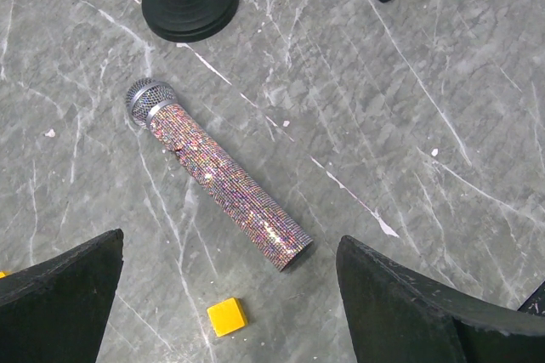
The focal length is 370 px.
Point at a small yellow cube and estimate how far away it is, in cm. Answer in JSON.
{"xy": [228, 320], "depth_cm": 29.5}
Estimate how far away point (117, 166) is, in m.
0.381
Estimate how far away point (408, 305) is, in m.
0.085
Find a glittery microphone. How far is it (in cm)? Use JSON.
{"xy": [281, 239], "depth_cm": 29.8}
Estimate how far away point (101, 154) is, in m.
0.388
